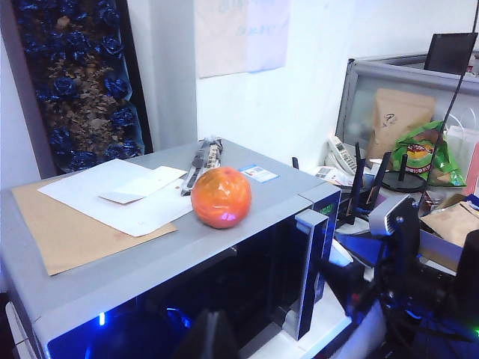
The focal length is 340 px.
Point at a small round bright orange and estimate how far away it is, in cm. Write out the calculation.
Pixel: (221, 197)
Opposite edges: (199, 219), (243, 175)
Apparent span = sqrt((243 - 199)^2 + (219 - 175)^2) = 62 px
True span: about 7.8 cm
Depth = focal length * true span / apparent span = 340 * 7.8 / 62 = 42.8 cm
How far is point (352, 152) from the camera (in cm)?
131.1
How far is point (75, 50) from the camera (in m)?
0.686
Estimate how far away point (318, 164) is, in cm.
122.0
